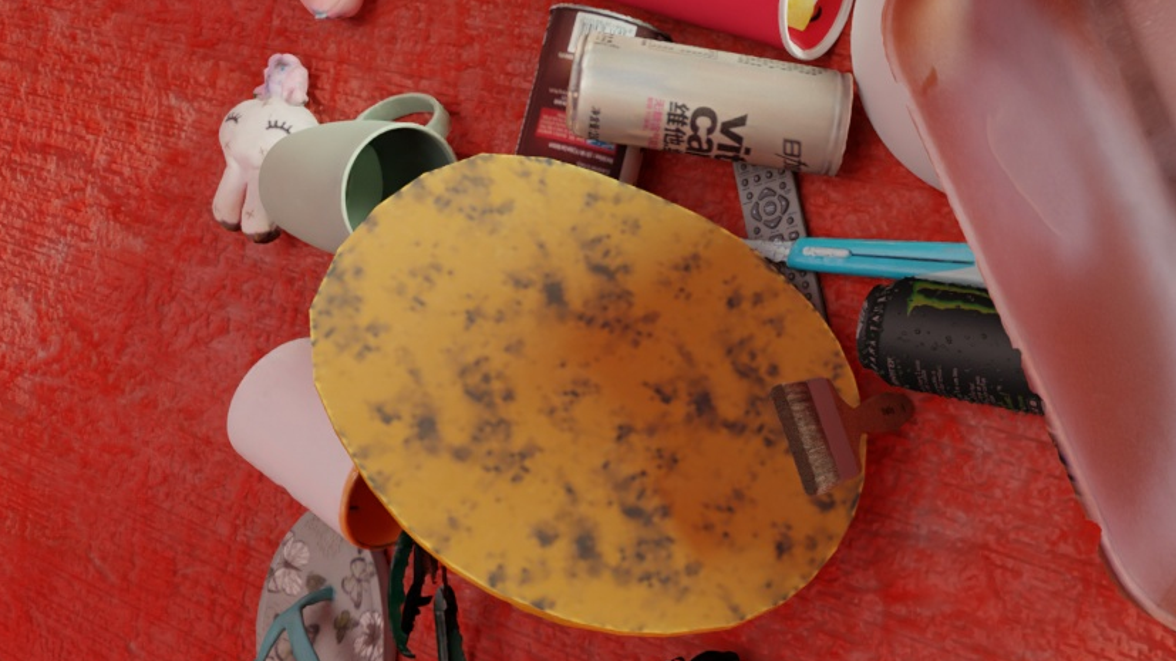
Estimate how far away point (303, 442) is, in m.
0.690
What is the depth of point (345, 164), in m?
0.724
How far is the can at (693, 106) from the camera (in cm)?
64.5
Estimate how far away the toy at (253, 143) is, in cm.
82.8
